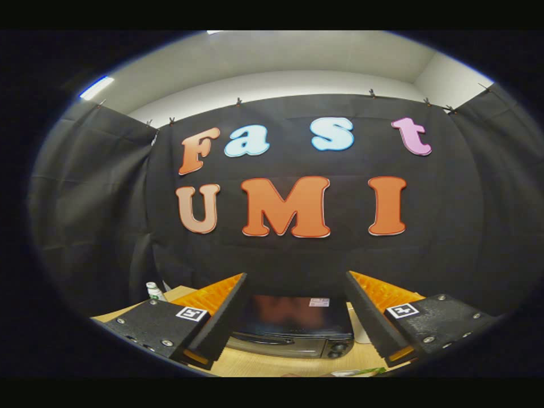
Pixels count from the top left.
Query: Depth estimate for pixel 424,203, please.
Result: 627mm
Query: Need the camera-distance difference: pixel 234,153 minus pixel 349,186.
Result: 176mm
Query: What distance is pixel 219,268 from the camera at?
Result: 888mm
Query: Between pixel 219,268 and pixel 389,228, how far is it?
Result: 851mm
Query: Give me the depth of pixel 365,209.
Result: 703mm
